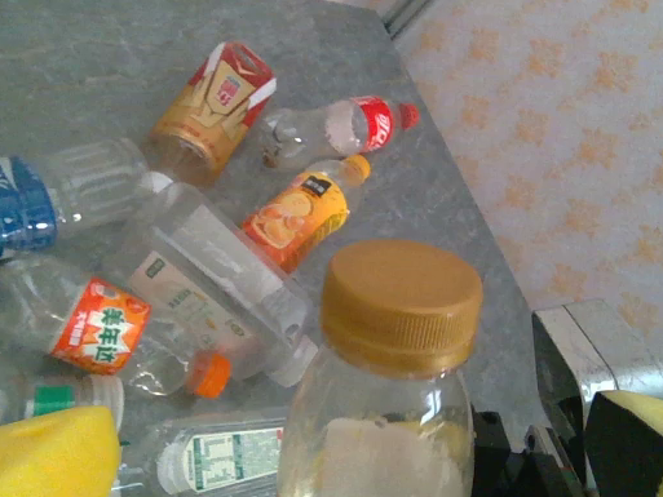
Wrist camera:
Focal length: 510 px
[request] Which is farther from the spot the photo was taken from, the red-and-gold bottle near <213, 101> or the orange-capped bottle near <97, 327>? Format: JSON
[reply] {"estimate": "red-and-gold bottle"}
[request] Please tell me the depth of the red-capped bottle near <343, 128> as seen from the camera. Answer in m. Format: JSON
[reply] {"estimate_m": 0.529}
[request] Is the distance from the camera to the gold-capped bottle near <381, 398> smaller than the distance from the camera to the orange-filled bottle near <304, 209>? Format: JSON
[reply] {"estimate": true}
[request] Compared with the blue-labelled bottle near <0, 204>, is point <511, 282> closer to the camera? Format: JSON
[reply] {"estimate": false}
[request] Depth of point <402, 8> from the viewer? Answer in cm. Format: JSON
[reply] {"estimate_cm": 77.8}
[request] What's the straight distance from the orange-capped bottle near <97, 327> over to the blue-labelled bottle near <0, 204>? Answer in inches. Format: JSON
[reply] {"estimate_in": 3.6}
